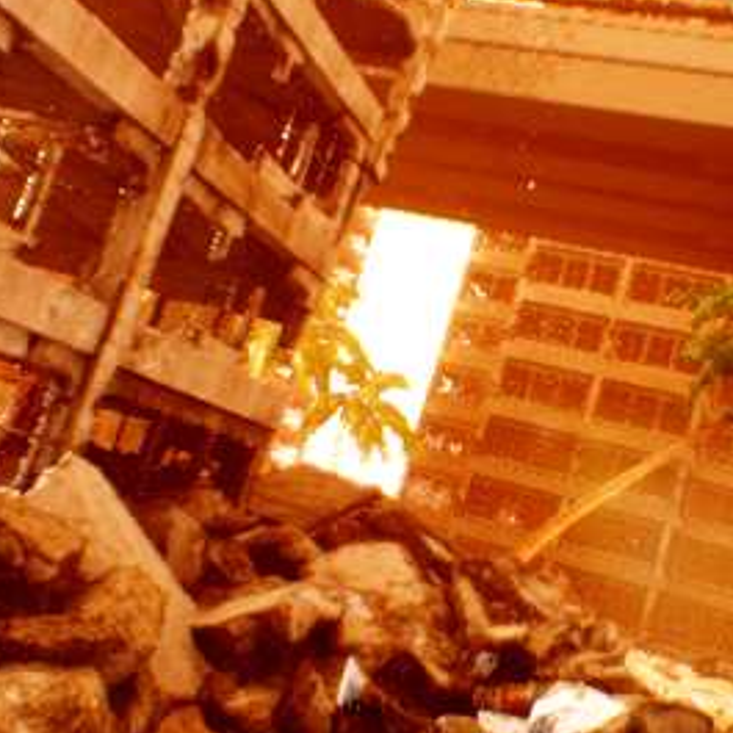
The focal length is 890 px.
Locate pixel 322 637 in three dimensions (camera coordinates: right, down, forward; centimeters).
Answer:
(-48, 342, 1121)

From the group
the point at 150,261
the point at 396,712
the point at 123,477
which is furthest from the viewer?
the point at 123,477

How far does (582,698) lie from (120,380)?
887cm

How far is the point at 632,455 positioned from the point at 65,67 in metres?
33.7

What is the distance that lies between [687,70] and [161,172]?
18224 mm

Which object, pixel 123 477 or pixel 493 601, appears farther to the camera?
pixel 123 477

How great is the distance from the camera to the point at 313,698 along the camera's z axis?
8619mm

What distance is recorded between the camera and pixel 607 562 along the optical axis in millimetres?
38855

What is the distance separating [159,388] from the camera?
13.9m

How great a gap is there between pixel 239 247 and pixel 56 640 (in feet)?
35.1

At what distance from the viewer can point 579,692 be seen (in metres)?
6.17

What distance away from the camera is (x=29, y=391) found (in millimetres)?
19083

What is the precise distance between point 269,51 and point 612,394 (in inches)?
1318

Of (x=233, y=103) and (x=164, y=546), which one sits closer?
(x=164, y=546)

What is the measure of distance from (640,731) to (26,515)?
6.03m

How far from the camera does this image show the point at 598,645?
13230mm

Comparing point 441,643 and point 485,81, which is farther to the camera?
point 485,81

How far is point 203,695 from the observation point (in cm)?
947

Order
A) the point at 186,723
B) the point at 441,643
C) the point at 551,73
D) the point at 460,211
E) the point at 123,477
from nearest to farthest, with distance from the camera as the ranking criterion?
the point at 186,723 → the point at 441,643 → the point at 123,477 → the point at 551,73 → the point at 460,211

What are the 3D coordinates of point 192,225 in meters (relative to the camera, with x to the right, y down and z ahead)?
(-3.07, -2.57, 17.38)

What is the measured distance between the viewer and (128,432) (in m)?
33.8

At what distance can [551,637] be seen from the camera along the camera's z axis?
37.6 feet

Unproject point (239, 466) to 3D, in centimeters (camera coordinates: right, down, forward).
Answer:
(-223, 190, 1708)
